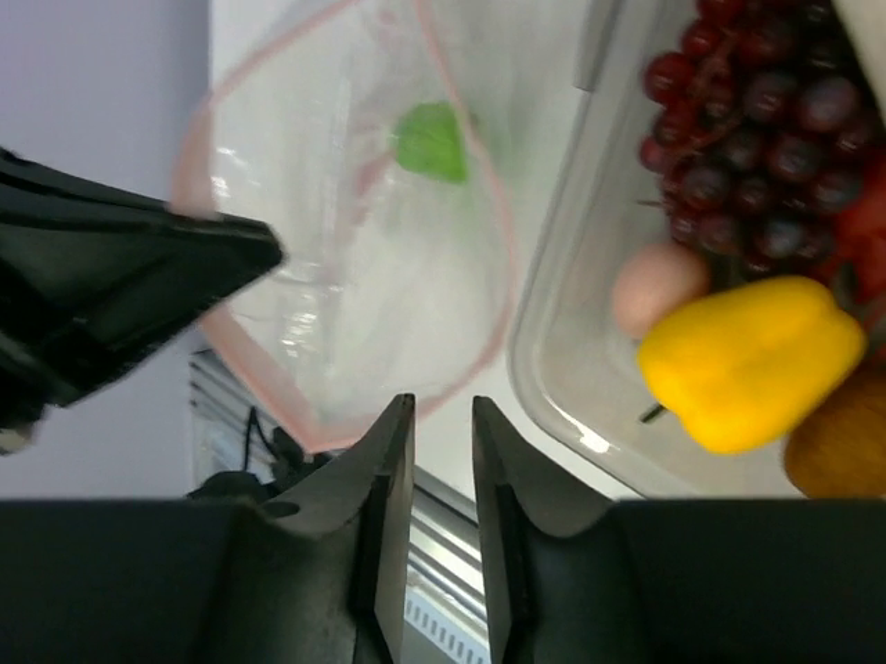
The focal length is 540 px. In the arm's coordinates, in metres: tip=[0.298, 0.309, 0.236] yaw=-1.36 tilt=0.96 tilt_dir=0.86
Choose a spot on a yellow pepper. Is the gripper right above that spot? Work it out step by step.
Yellow pepper: pixel (742, 360)
Spot straight below the gripper: (652, 338)
Error right in the image ≈ 0.042 m
Error up in the image ≈ -0.006 m
Image right, in the arm's axes = (cos(yaw), sin(yaw)) = (cos(-1.36), sin(-1.36)) = (0.209, -0.978)
Image up, in the arm's axes = (-sin(yaw), cos(yaw)) = (0.978, 0.209)
Move = error right × image right + error up × image up = 0.042 × (0.209, -0.978) + (-0.006) × (0.978, 0.209) = (0.003, -0.042) m
Goal = tip + move = (0.298, 0.309) + (0.003, -0.042) = (0.301, 0.267) m
Distance to move = √(0.003² + (-0.042)²) = 0.042 m
Lined up (within 0.02 m)? 0.042 ≥ 0.02, so no
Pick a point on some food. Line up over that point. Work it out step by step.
Food: pixel (666, 275)
Spot straight below the gripper: (652, 338)
Error right in the image ≈ -0.003 m
Error up in the image ≈ 0.029 m
Image right, in the arm's axes = (cos(yaw), sin(yaw)) = (cos(-1.36), sin(-1.36)) = (0.209, -0.978)
Image up, in the arm's axes = (-sin(yaw), cos(yaw)) = (0.978, 0.209)
Move = error right × image right + error up × image up = -0.003 × (0.209, -0.978) + 0.029 × (0.978, 0.209) = (0.028, 0.009) m
Goal = tip + move = (0.298, 0.309) + (0.028, 0.009) = (0.326, 0.318) m
Distance to move = √(0.028² + 0.009²) = 0.029 m
Lined up before the move (within 0.02 m)? 0.029 ≥ 0.02, so no
